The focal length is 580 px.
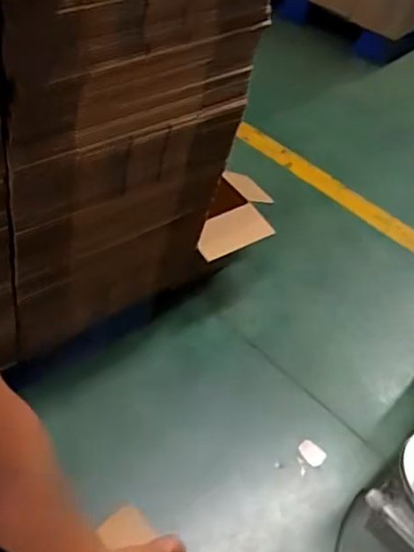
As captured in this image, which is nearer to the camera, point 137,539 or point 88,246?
point 137,539

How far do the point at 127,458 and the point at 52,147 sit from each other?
0.863 metres

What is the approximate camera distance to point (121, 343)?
1.619 m

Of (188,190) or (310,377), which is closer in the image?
(188,190)

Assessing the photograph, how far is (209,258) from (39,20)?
904mm

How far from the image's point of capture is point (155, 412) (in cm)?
157.3

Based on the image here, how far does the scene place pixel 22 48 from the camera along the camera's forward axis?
0.780m

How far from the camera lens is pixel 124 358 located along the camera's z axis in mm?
1625

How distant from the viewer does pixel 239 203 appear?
170.2cm

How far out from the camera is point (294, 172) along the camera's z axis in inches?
86.15

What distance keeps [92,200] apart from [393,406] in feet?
3.405

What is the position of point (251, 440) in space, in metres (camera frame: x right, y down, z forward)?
(0.106, 0.409, 1.553)

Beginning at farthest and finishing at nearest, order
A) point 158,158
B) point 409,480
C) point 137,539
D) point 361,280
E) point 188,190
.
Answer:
point 361,280, point 188,190, point 158,158, point 409,480, point 137,539

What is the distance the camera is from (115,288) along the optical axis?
1.482m

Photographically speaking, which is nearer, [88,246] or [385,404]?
[88,246]

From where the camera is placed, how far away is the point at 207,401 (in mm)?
1607

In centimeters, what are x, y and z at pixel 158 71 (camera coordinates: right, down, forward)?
(-8.3, -35.4, 97.4)

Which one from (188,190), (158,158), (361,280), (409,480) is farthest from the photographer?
(361,280)

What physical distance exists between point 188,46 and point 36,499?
31.25 inches

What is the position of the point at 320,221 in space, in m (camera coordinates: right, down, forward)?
(0.389, -0.195, 2.061)

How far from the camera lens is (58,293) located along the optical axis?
1.293 m

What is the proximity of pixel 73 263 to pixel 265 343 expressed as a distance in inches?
30.55

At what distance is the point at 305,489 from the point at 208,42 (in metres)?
1.068
